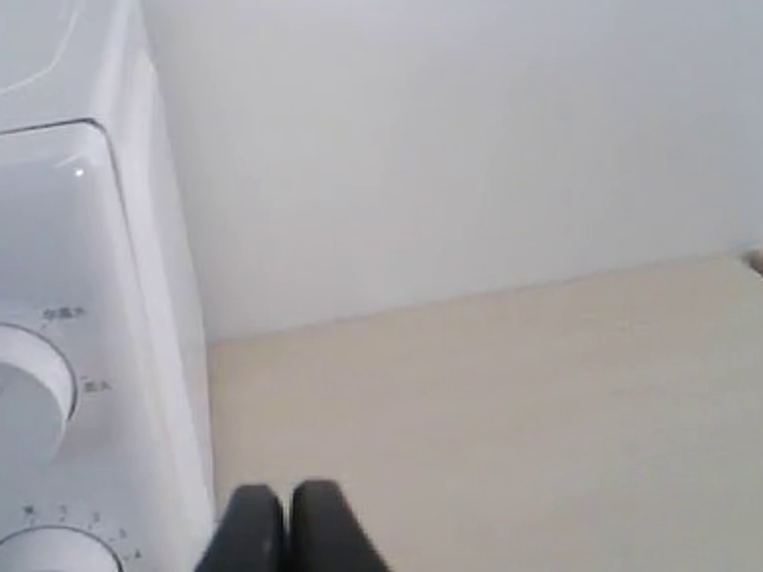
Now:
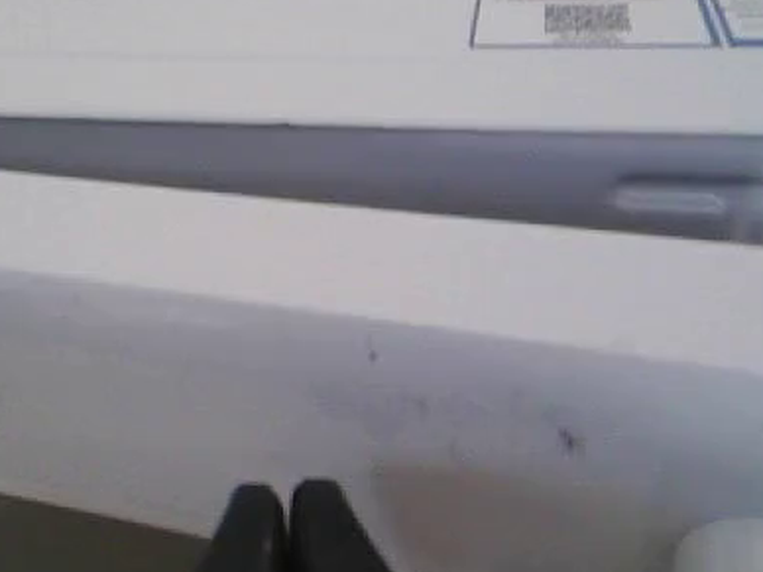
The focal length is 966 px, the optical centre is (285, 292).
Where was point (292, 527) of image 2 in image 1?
on the gripper
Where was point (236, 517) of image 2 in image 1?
on the gripper
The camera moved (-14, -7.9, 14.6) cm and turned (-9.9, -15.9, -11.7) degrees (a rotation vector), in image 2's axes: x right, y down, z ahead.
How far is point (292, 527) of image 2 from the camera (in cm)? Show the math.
In image 1: it moves with the camera, so can't triangulate
Depth by eye ≈ 10.5 cm
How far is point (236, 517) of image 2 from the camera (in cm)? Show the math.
In image 1: it moves with the camera, so can't triangulate
Depth by eye ≈ 10.4 cm
